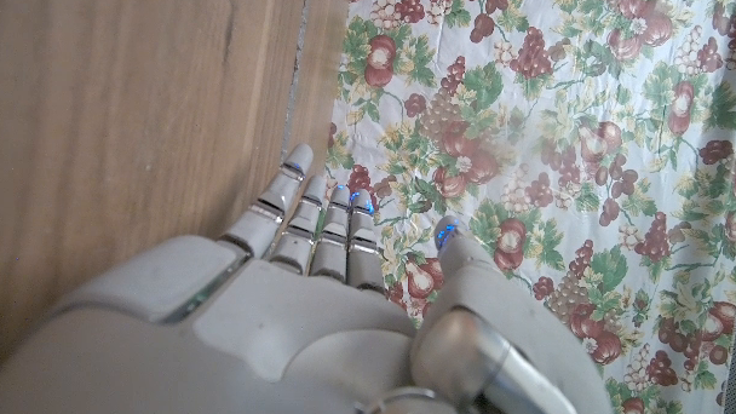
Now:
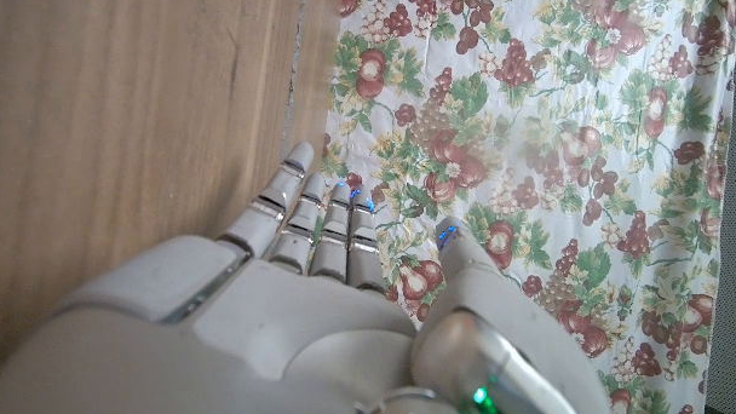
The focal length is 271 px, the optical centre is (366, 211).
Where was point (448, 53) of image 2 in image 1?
[462, 42]
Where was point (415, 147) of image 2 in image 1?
[425, 139]
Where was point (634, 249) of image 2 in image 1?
[653, 253]
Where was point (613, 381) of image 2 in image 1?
[626, 390]
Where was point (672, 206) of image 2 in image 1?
[695, 208]
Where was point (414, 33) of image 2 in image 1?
[427, 19]
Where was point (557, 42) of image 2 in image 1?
[578, 32]
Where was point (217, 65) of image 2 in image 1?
[208, 21]
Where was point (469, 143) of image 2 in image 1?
[481, 136]
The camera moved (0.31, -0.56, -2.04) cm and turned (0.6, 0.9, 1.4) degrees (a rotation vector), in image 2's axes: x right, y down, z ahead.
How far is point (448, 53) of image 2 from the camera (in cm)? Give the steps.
In image 1: (462, 42)
Lens distortion: small, but non-square pixels can throw off triangulation
Depth by eye ≈ 56.1 cm
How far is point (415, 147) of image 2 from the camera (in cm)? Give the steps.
In image 1: (425, 139)
Lens distortion: small
Without the rotation = (425, 139) rotated by (-0.6, -0.9, -1.4) degrees = (419, 141)
Shift in y = 141 − 147 = -6 px, too small to triangulate
Depth by eye ≈ 55.8 cm
